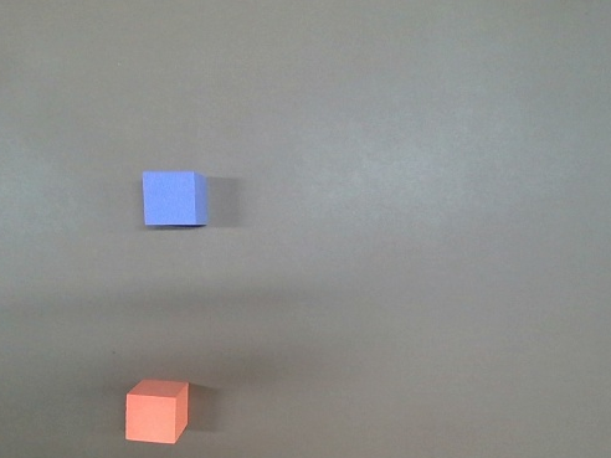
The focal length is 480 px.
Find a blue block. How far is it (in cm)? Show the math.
Pixel: (175, 194)
Endpoints: (143, 198), (206, 198)
Span in the image = 206 - 143 = 63 px
Real span: about 7.3 cm
Distance from the camera = focal length * real span / span in the image = 480 * 7.3 / 63 = 55.6 cm
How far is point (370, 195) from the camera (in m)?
0.60
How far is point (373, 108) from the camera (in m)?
0.58
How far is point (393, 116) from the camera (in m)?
0.58
